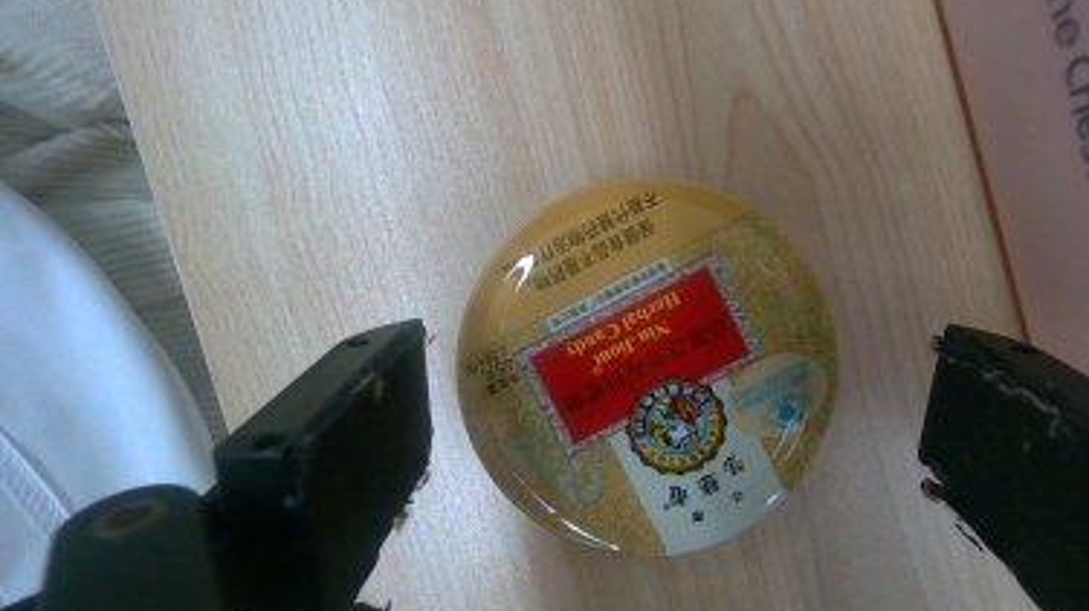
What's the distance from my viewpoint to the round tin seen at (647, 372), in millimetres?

115mm

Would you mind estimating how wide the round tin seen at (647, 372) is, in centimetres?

6.9cm

